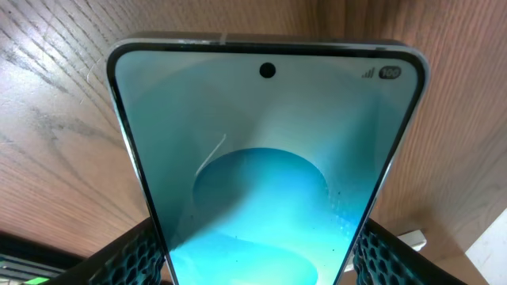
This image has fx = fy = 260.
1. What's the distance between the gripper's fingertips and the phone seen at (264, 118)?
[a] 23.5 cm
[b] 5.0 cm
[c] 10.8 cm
b
